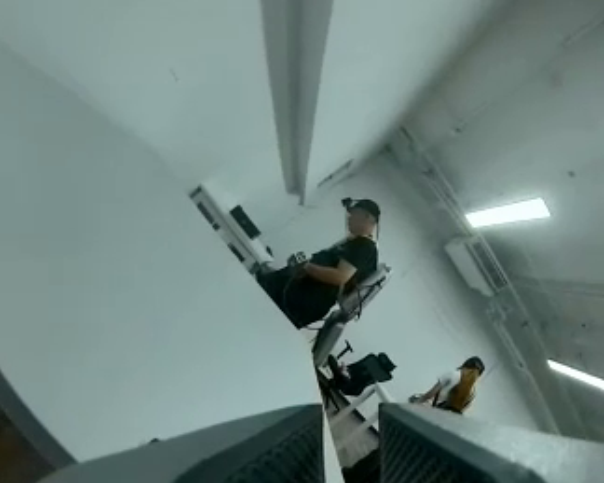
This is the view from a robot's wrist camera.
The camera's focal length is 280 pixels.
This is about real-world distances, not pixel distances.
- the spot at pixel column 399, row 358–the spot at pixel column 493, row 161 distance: 3.01 m.
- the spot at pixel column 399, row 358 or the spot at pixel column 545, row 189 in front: The spot at pixel column 545, row 189.
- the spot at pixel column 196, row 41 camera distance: 0.73 m.
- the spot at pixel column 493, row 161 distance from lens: 2.56 m.
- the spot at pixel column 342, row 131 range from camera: 1.96 m.
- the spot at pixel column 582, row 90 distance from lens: 1.31 m.
